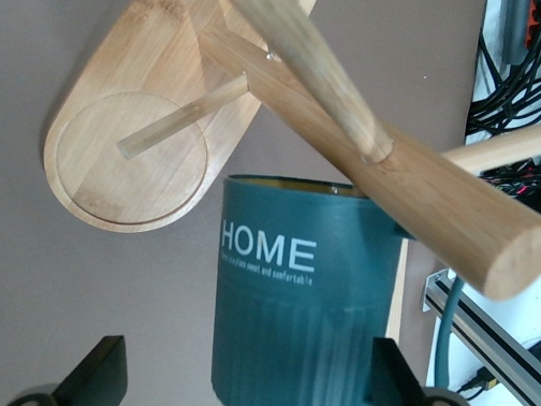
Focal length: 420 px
In three-dimensional space, how far apart are the point at (50, 334) and the point at (464, 118)?
Answer:
approx. 504 mm
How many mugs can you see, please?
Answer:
One mug.
distance from the cup located at (298, 314) to the peg stand located at (133, 146)?
Answer:
approx. 113 mm
The cup located at (298, 314) is it farther from camera than the point at (50, 334)?
Answer:
no
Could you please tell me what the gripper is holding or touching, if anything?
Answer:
The gripper doesn't appear to be holding anything, as its jaws are open with a mug in front of them.
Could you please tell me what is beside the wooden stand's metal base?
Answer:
The stand's base is wooden, not metal.
Distance of the point at (432, 279) from the lens?
Answer:
approx. 616 mm
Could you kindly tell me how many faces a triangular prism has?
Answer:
Five faces.
